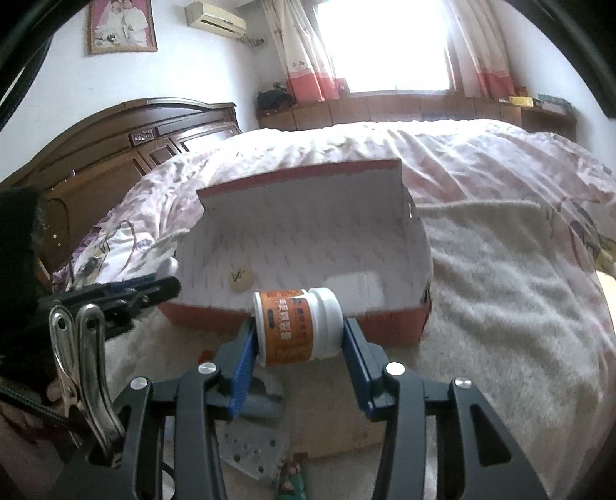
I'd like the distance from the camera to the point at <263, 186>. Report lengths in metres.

0.286

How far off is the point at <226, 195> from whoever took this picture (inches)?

12.2

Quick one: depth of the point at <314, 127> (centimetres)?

209.3

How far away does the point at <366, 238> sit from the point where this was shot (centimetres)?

27.1

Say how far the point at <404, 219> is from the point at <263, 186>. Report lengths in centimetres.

18.0

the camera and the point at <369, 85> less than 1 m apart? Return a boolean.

false

